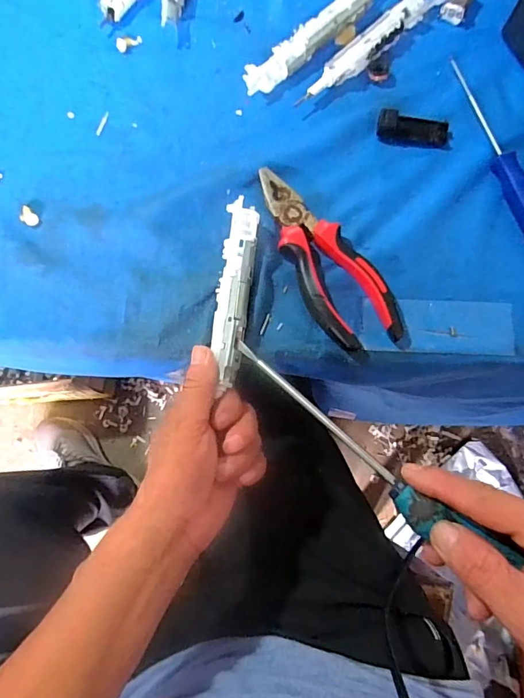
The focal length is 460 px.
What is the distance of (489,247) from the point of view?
0.363 m

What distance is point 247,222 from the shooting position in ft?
1.131

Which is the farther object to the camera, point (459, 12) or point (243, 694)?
point (459, 12)

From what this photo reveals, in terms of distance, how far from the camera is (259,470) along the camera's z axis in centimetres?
32.8

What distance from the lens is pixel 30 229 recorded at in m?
0.368

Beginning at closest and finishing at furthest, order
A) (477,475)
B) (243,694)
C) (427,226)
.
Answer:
(243,694)
(427,226)
(477,475)

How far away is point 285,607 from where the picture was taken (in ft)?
1.233

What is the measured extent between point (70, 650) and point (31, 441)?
0.800 metres

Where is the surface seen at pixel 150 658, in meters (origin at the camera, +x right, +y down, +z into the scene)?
(-0.096, 0.269, 0.398)

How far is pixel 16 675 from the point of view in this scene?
0.252 meters

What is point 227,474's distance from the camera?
313mm

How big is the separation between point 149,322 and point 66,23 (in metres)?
0.301

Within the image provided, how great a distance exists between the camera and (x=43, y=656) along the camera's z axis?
254 mm

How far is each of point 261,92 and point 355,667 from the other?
46.9 centimetres

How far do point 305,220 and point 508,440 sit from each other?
2.654 ft

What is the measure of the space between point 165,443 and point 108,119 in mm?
286

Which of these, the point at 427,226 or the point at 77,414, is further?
the point at 77,414

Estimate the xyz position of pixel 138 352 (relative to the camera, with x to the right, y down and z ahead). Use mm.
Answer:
(-94, 2, 350)

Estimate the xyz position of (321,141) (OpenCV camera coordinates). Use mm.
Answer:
(50, -175, 386)

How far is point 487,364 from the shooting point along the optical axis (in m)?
0.352

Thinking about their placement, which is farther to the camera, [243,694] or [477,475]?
[477,475]

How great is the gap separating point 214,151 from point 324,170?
0.093 m

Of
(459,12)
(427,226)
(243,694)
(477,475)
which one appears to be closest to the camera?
(243,694)
